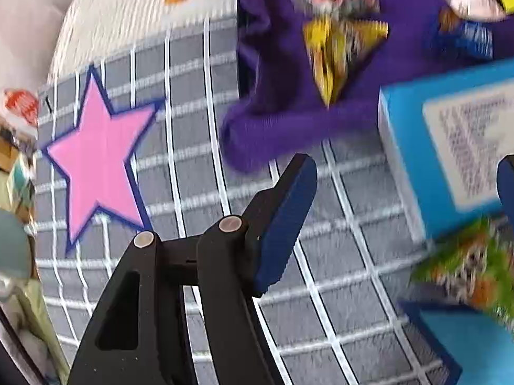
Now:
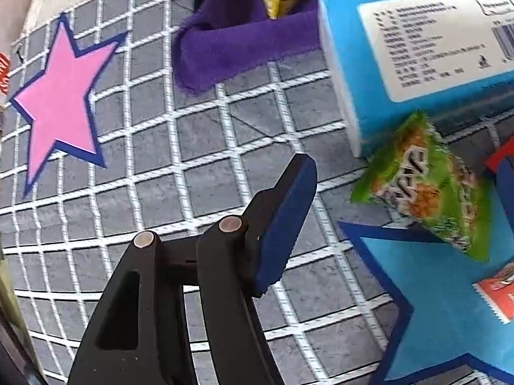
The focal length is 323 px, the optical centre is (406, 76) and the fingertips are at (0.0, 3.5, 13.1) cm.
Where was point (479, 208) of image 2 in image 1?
out of view
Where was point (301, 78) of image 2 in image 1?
[357, 161]
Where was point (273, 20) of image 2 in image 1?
[328, 105]
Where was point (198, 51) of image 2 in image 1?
[248, 132]
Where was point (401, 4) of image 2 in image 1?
[464, 99]
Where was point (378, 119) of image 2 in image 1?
[444, 225]
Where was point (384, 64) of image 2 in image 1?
[449, 168]
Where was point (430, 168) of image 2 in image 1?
[488, 264]
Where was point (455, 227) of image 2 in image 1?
[507, 312]
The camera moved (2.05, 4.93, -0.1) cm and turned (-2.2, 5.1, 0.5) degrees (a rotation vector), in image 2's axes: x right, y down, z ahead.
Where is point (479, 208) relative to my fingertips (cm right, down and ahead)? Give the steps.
Same point in image 1: out of view, so can't triangulate
Estimated depth: about 16.0 cm
Right of the camera: about 3.9 cm
Down from the camera: about 7.1 cm
Offset = (right, down, depth) - fingertips = (3.9, 7.1, 16.0) - (0.0, 3.5, 13.1) = (3.9, 3.6, 2.9) cm
If I closed now, would that point be between the fingertips? no
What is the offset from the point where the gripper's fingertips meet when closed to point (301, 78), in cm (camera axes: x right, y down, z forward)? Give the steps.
Same point in image 1: (357, 161)
Lens distortion: small
Corrected for the turn = (357, 161) rotated by (2.2, -5.1, -0.5) degrees = (328, 150)
Shift in y = 150 - 78 = 72 px
Pixels from centre = 150 - 76 = 74 px
Depth = (focal length * move down - pixels from centre * move ahead) / shift = (323 * 4.93 - 74 * (-0.1)) / 72 = (1592.39 - (-7.4)) / 72 = 1599.79 / 72 = 22.2 cm
Right of the camera: about -7.5 cm
Down from the camera: about 0.1 cm
Offset = (right, down, depth) - fingertips = (-7.5, 0.1, 22.2) - (0.0, 3.5, 13.1) = (-7.5, -3.4, 9.1) cm
If I closed now, would that point be between the fingertips? no
